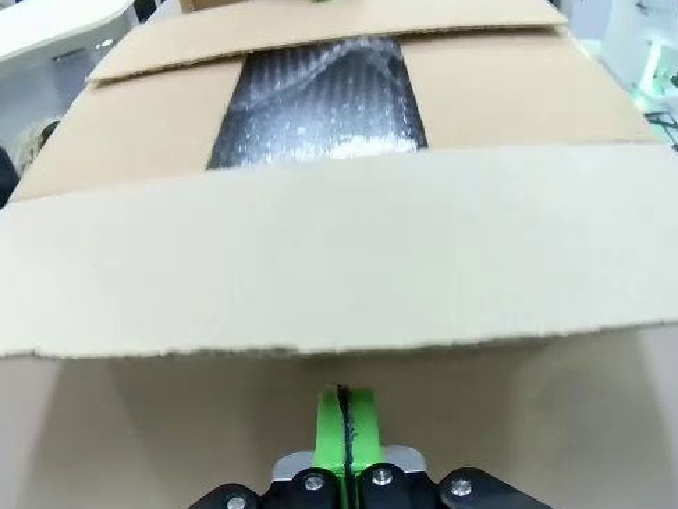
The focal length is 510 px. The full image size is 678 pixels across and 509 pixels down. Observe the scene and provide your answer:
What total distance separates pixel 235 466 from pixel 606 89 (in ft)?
0.948

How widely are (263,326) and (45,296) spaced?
86mm

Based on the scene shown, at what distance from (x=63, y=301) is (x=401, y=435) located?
174 mm

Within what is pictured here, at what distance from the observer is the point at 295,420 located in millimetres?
257

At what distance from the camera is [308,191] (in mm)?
198

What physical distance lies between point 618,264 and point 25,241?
227 millimetres

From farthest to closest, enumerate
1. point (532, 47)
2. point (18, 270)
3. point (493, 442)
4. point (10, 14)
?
point (10, 14)
point (532, 47)
point (493, 442)
point (18, 270)

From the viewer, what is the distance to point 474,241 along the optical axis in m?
0.157

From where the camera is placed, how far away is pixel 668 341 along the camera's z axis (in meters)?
0.258

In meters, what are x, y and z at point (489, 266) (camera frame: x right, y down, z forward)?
(0.044, 0.003, 0.144)

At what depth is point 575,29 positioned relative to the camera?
1.767 metres

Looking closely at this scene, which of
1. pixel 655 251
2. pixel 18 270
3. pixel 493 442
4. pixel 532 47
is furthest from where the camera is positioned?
pixel 532 47

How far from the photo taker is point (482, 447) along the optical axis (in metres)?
0.235

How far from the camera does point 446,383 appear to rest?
0.262 m

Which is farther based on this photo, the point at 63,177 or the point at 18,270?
the point at 63,177

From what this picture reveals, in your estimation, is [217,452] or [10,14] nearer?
[217,452]

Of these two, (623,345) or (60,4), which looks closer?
(623,345)

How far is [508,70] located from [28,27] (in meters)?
1.224

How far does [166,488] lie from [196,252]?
0.482 ft

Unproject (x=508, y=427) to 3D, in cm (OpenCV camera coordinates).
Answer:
(8.9, 8.8, 24.0)

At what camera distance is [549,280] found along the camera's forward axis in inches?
5.30

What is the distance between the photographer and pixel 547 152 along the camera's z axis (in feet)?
0.682

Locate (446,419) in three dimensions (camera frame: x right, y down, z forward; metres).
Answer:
(0.057, 0.085, 0.248)
